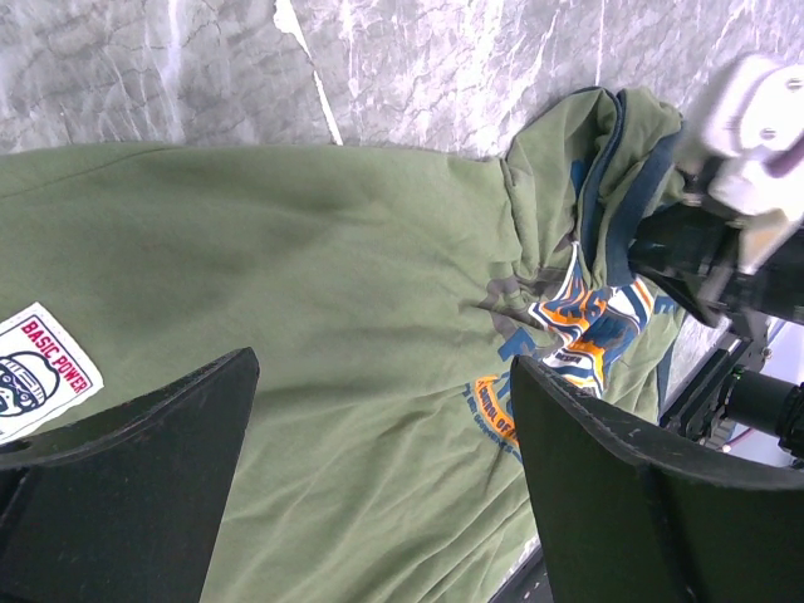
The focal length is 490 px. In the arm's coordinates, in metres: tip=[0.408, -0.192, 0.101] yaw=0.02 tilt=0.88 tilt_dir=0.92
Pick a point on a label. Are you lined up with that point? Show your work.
Label: pixel (38, 369)
Where the gripper would land if lowered vertically: (280, 312)
Error right in the picture ≈ -0.086 m
Error up in the picture ≈ -0.007 m
Picture right, in the arm's axes = (cos(yaw), sin(yaw)) = (cos(0.02), sin(0.02)) = (1.000, 0.020)
Picture up, in the arm's axes = (-sin(yaw), cos(yaw)) = (-0.020, 1.000)
Move = error right * picture right + error up * picture up = -0.086 * (1.000, 0.020) + (-0.007) * (-0.020, 1.000) = (-0.086, -0.009) m
New position = tip + move = (0.408, -0.192) + (-0.086, -0.009) = (0.322, -0.201) m
Length of the move = sqrt((-0.086)^2 + (-0.009)^2) = 0.086 m
Lined up (within 0.02 m)? 0.086 >= 0.02, so no
